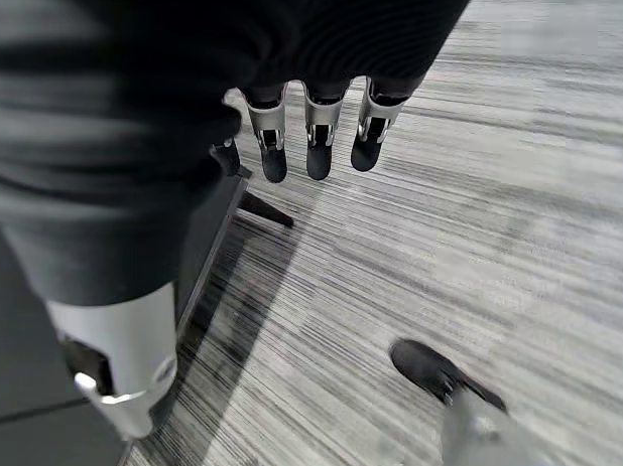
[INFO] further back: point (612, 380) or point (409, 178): Point (409, 178)
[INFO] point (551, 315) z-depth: 51.0 cm
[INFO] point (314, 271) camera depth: 68.4 cm
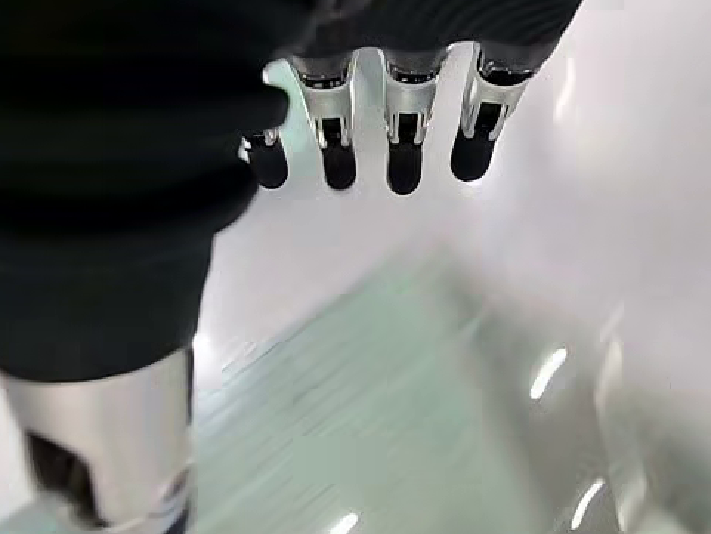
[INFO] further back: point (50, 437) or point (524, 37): Point (524, 37)
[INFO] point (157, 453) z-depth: 7.7 cm
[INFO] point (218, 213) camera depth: 6.2 cm
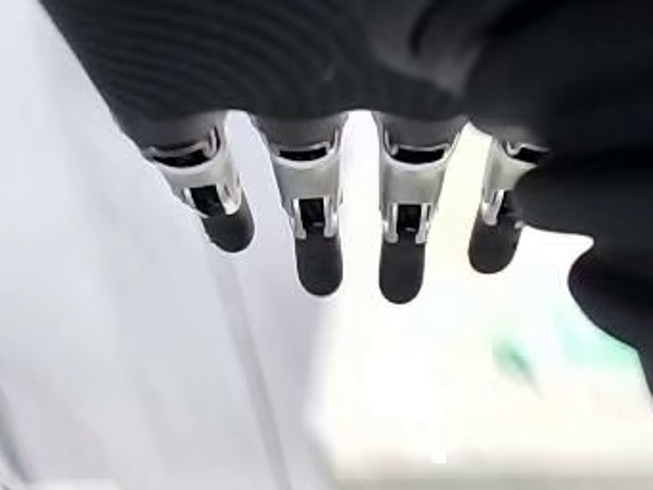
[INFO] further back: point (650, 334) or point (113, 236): Point (113, 236)
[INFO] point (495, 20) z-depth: 6.0 cm
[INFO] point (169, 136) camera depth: 10.7 cm
